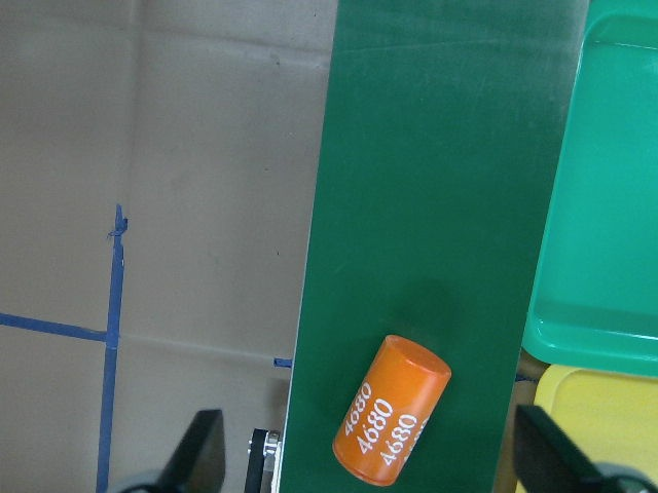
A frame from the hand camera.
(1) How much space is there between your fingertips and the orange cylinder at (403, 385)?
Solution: 12.7 cm
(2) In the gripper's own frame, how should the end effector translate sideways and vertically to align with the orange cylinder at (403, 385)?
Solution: 3.0 cm right; 3.5 cm down
